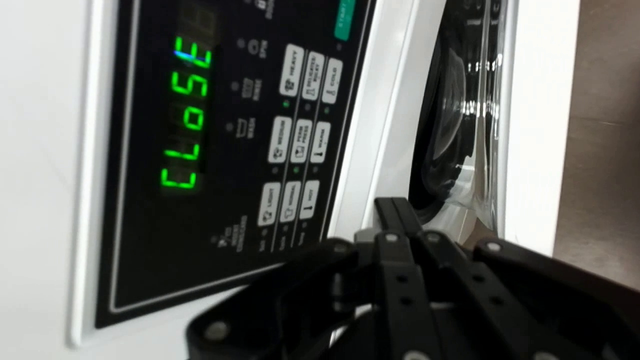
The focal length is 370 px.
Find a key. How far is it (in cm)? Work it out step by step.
Pixel: (300, 140)
Edge pixels: (297, 163), (305, 119)
Size in pixels = √((305 − 297)² + (163 − 119)²) = 45 px
Physical size ≈ 2.4 cm
Depth = focal length × physical size / size in pixels = 370 × 2.4 / 45 = 19.7 cm
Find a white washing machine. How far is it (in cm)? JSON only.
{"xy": [48, 150], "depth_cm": 11.6}
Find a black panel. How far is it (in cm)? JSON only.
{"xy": [155, 259], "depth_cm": 15.4}
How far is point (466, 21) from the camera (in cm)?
51.7
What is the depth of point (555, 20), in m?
0.26
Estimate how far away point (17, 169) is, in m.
0.11
